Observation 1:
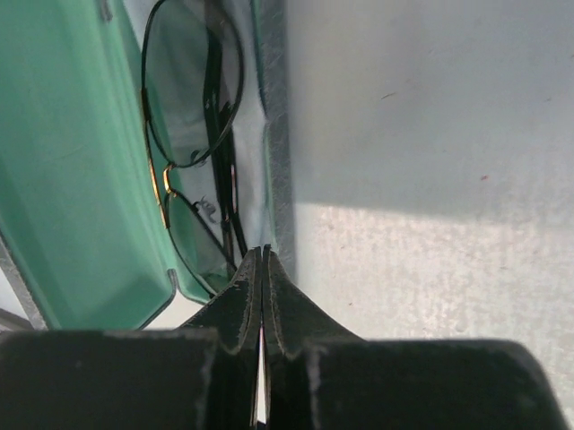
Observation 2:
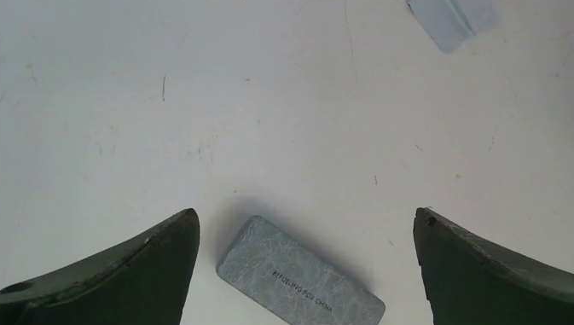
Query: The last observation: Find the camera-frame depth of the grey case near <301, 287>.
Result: ~337 mm
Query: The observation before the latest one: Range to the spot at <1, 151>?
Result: ~129 mm
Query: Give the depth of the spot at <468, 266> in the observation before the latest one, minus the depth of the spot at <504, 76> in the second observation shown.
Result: -309 mm
